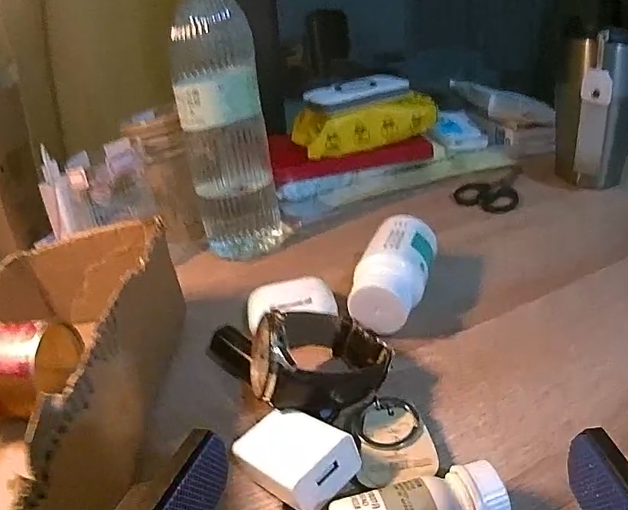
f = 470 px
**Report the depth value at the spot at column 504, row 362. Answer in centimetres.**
23.2

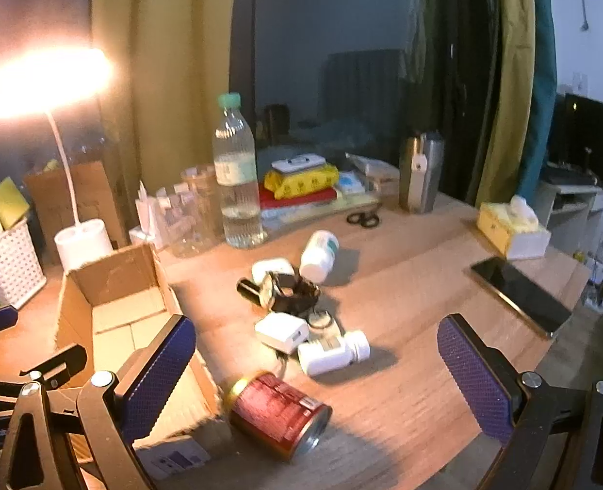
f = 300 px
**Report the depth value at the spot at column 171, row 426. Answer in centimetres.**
20.4

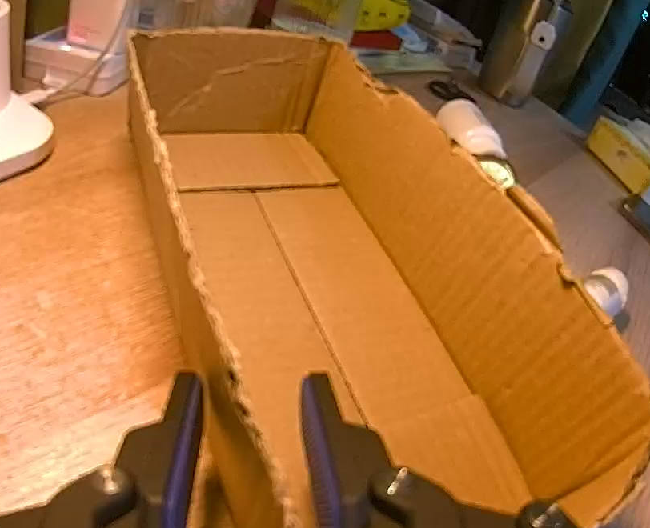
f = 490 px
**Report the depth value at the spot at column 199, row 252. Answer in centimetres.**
20.9

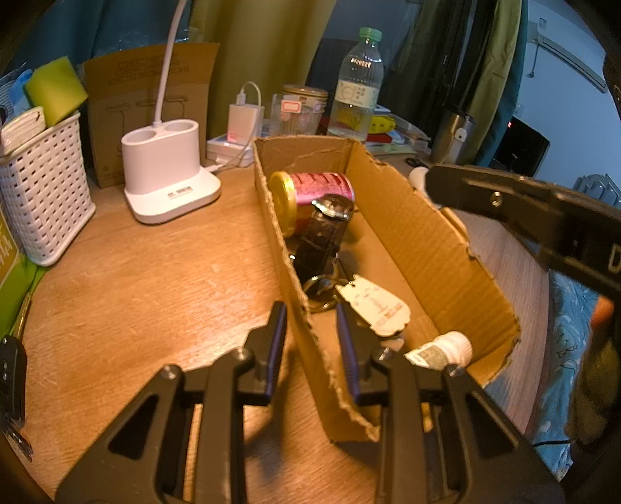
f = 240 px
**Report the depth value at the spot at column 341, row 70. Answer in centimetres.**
26.5

